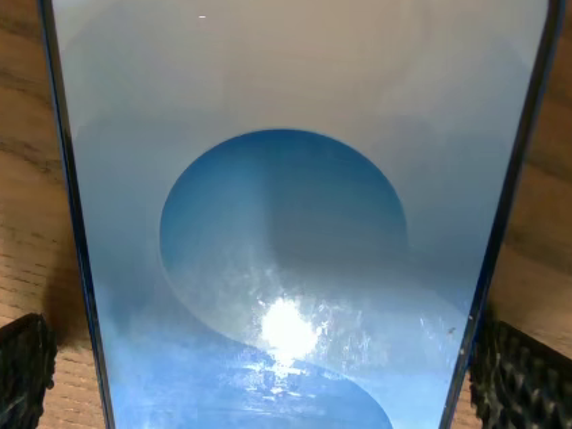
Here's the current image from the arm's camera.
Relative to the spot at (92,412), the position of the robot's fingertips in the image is higher.
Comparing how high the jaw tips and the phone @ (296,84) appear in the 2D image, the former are lower.
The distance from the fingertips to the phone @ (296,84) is 57mm.
